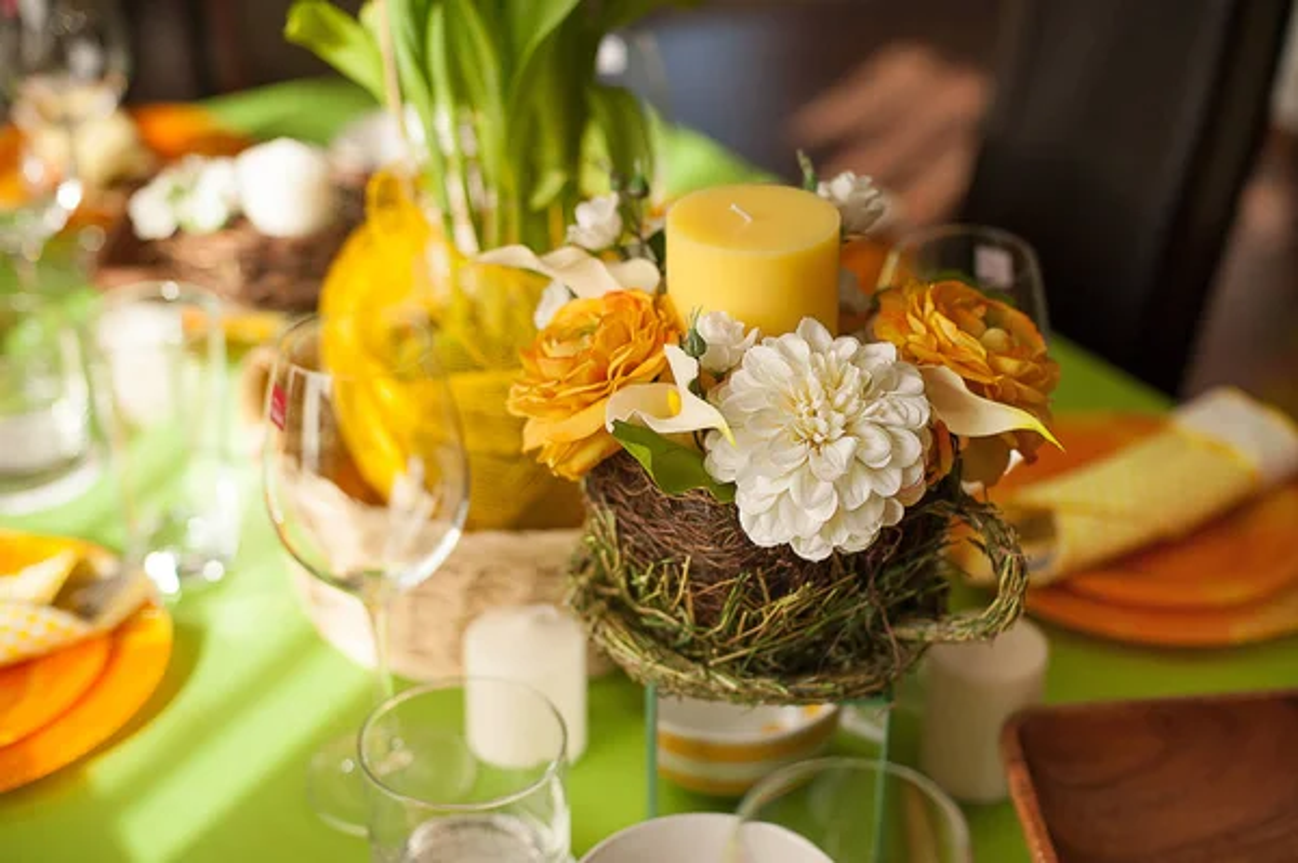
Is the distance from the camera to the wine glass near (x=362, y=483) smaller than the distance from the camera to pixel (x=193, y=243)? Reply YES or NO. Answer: YES
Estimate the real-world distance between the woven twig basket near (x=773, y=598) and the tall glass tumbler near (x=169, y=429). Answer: about 43.1 cm
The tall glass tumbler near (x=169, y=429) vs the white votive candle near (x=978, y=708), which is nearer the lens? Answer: the white votive candle
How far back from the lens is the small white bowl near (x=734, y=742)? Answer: about 90.6 cm
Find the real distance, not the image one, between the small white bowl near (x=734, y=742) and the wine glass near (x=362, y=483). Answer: about 17.9 cm
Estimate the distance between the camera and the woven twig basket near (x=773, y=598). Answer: about 80.1 cm
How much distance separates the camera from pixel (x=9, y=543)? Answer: about 103.9 cm
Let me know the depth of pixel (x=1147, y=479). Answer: about 105.5 cm
